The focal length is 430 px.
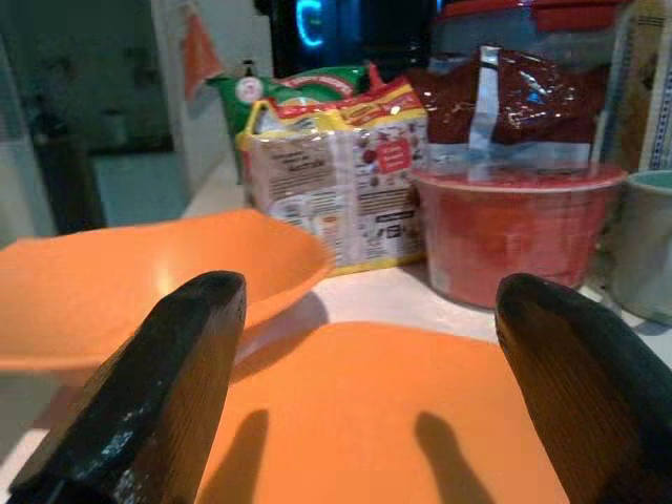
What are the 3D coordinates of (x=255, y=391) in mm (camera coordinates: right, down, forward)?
(-38, 62, 189)

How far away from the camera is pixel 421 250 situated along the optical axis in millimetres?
361

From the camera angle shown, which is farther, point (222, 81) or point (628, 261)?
point (222, 81)

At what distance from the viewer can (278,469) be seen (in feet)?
0.510

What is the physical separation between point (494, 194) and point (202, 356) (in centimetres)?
20.8

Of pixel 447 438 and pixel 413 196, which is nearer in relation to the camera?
pixel 447 438

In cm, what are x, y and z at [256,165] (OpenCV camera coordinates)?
(-6.1, -6.3, 30.6)

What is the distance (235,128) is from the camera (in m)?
0.397

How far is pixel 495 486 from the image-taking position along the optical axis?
14.5 cm

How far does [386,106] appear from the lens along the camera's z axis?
0.335 metres

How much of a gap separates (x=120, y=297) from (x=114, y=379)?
0.235 meters

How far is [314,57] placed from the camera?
1.467 feet

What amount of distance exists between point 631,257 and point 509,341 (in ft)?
0.712

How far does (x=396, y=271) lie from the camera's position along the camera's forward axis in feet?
1.156

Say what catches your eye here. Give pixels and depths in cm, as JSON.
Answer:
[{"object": "plate", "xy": [368, 419], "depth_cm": 17.4}]

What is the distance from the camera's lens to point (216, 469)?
0.516 ft

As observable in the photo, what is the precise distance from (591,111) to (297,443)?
12.76 inches

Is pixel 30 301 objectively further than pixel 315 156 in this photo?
No
